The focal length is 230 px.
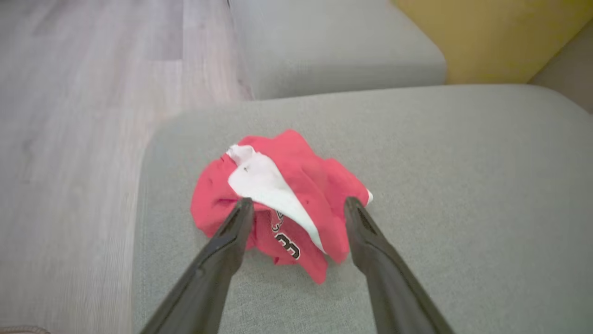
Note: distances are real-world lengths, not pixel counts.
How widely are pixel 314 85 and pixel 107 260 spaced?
0.671 meters

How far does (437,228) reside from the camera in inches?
12.52

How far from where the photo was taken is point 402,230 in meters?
0.308

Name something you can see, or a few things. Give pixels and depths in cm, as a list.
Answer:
- grey-green seat (463, 186): 37.2 cm

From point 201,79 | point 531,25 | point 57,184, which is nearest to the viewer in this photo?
point 531,25

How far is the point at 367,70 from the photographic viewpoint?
0.604 m

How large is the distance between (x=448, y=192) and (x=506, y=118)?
0.329 metres

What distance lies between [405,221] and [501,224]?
16.3cm

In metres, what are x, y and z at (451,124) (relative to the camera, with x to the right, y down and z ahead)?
(0.321, -0.090, 0.469)

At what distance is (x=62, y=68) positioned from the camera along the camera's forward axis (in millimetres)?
937

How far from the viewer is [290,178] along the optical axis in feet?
0.721

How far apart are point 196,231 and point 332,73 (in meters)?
0.481

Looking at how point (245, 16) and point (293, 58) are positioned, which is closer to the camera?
point (293, 58)

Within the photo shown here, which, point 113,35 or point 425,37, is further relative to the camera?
point 113,35

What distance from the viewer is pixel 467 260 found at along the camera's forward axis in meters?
0.300

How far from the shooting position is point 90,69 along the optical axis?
0.952 m

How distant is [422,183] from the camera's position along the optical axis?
36.0cm

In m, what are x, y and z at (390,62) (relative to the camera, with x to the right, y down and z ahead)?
(0.262, -0.291, 0.631)
